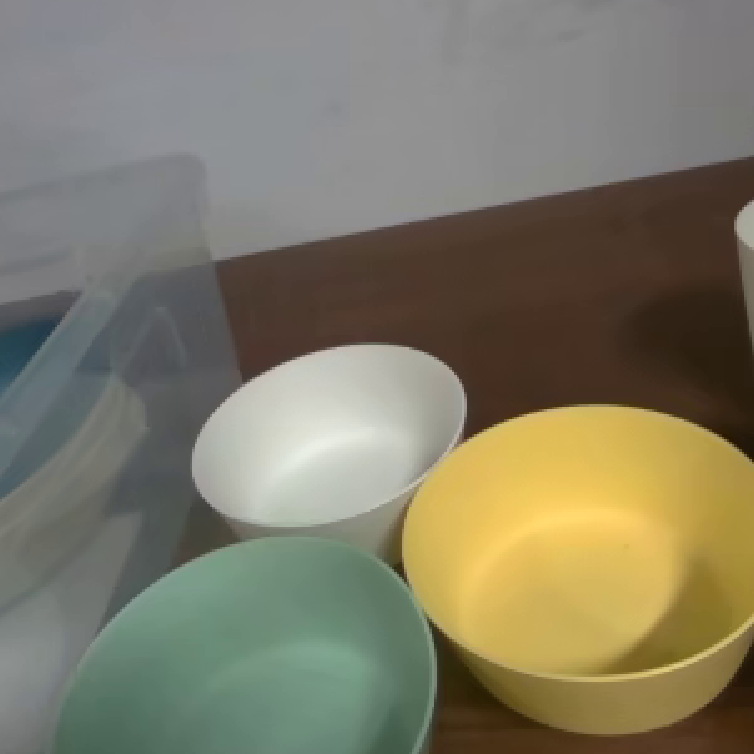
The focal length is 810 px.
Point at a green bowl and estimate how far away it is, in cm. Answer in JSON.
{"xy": [258, 667], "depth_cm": 29.7}
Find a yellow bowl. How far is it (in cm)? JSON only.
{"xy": [595, 525], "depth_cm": 31.7}
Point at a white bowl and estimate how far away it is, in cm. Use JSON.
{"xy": [318, 450], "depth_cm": 40.1}
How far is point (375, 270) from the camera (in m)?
0.568
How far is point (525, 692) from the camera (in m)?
0.236
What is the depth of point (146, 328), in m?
0.356
